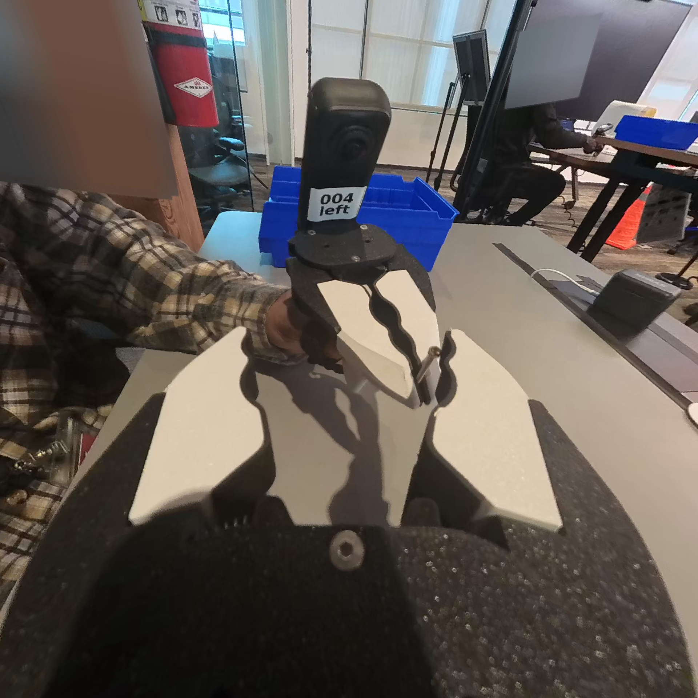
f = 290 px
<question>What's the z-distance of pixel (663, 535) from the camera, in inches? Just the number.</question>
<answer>9</answer>
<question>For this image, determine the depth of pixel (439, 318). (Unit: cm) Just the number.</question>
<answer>41</answer>
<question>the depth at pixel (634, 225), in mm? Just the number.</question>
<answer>2889</answer>
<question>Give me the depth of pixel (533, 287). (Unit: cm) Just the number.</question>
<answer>51</answer>
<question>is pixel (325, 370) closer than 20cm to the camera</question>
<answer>no</answer>
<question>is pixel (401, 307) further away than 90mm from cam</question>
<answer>yes</answer>
